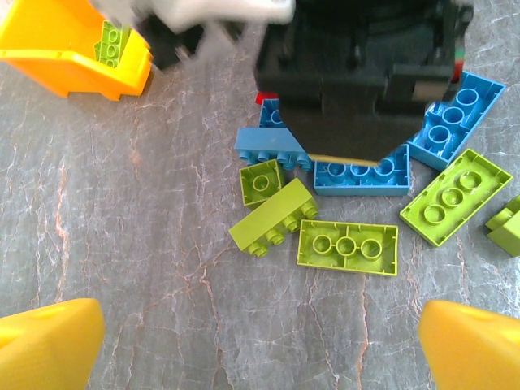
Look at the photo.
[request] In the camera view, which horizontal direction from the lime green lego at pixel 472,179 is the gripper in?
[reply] Left
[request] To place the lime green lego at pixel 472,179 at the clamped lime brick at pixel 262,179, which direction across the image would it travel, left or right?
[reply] Left
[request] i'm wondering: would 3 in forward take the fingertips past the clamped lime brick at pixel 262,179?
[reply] No
